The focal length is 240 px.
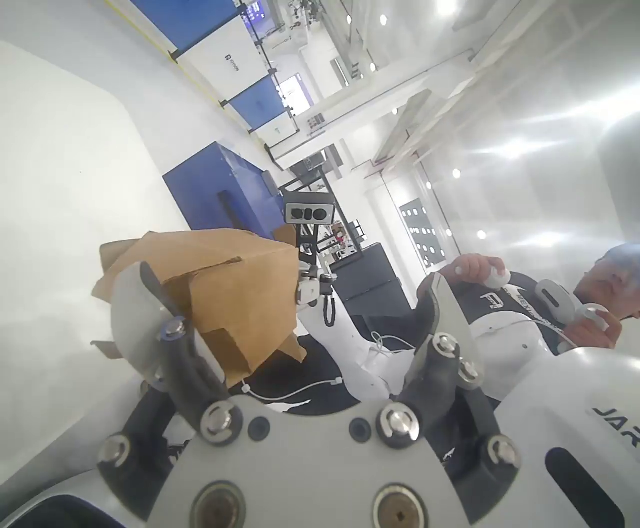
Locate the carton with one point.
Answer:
(235, 291)

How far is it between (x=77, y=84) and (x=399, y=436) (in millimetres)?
767

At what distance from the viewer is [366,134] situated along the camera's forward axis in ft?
22.959

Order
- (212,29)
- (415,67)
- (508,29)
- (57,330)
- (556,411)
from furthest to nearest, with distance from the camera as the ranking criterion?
(415,67), (508,29), (212,29), (57,330), (556,411)

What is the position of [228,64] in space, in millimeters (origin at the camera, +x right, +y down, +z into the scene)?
(-1222, -2950, 3380)

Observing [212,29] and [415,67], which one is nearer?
[212,29]

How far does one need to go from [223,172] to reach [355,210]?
725.8 cm

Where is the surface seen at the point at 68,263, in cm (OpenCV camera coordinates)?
(-33.4, -0.1, 30.9)

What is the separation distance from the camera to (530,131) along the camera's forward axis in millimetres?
4124

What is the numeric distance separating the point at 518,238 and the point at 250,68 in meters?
6.386

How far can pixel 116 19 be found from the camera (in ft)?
6.645

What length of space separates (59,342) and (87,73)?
224.5 centimetres

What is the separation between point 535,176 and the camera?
14.248ft

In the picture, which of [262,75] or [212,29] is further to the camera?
[262,75]

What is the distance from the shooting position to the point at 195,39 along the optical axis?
2808 mm

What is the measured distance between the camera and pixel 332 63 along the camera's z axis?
5.605 metres

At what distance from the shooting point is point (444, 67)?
15.219 ft

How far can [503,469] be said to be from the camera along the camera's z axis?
0.195 feet
